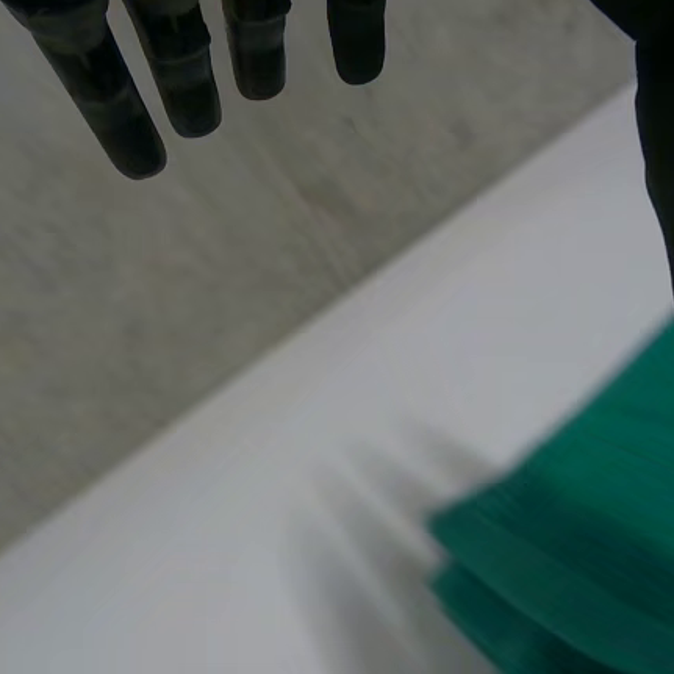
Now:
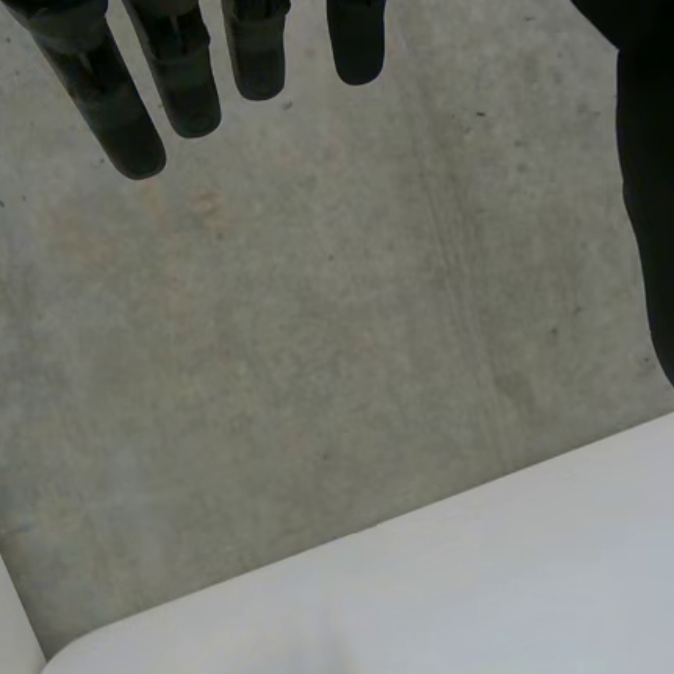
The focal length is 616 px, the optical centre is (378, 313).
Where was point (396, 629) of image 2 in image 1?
[230, 465]
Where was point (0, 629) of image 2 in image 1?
out of view
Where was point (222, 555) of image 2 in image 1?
[49, 481]
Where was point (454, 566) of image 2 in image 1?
[293, 387]
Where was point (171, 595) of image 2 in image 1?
[2, 545]
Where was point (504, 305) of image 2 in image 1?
[283, 104]
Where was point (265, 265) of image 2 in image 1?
out of view
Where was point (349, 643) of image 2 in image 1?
[181, 500]
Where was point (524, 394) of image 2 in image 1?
[340, 200]
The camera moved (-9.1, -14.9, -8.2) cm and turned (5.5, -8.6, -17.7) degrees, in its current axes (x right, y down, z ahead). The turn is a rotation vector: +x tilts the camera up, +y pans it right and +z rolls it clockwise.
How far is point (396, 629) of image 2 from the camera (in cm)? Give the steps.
Match in image 1: (230, 465)
Lens distortion: small
Without the rotation = (230, 465) rotated by (-5.5, 8.6, 17.7) degrees = (274, 484)
Parallax in y = 484 − 629 = -145 px
Pixels from centre = 484 − 313 = 171 px
Depth = (focal length × move down − pixels from centre × move ahead) ÷ parallax = (616 × (-14.9) − 171 × (-8.2)) ÷ (-145) = (-9178.4 − (-1402.2)) ÷ (-145) = -7776.2 ÷ (-145) = 53.6 cm
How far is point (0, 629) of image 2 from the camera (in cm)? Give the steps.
Match in image 1: out of view, so can't triangulate
Estimated depth ≈ 59.9 cm
